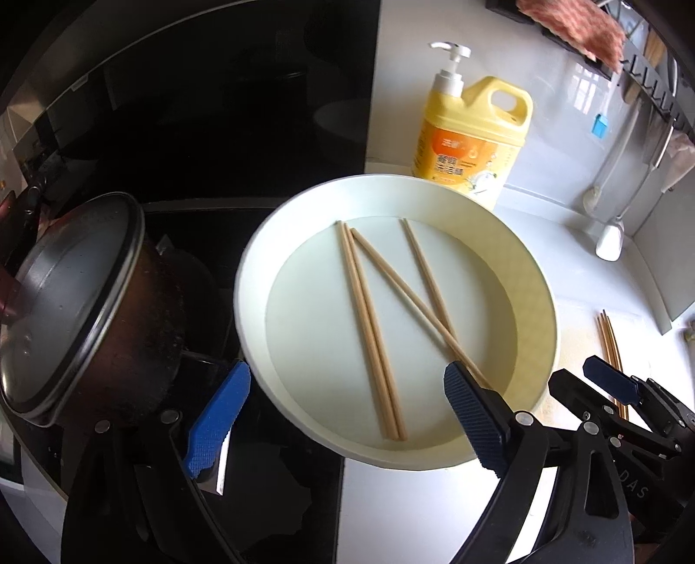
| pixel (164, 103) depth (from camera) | 22.0 cm |
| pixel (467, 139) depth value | 25.2 cm |
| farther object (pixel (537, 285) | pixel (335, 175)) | Pixel (335, 175) |
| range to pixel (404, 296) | 25.8 cm |
